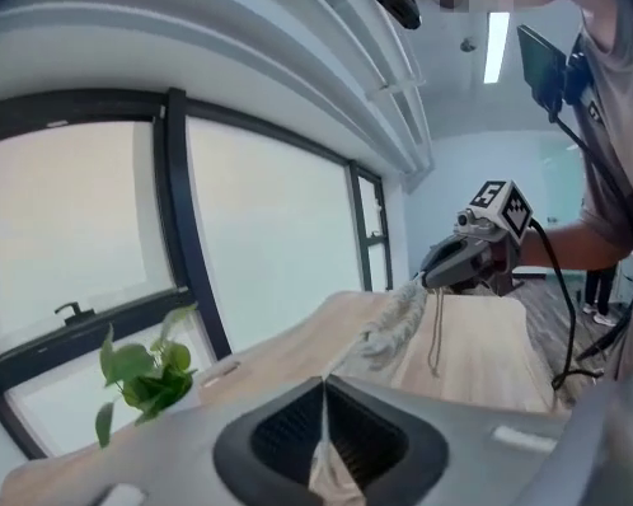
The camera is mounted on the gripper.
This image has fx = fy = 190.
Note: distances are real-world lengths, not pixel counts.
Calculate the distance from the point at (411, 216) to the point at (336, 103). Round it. 8 ft
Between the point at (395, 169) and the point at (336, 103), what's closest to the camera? The point at (336, 103)
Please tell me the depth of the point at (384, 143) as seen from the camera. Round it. 7 ft
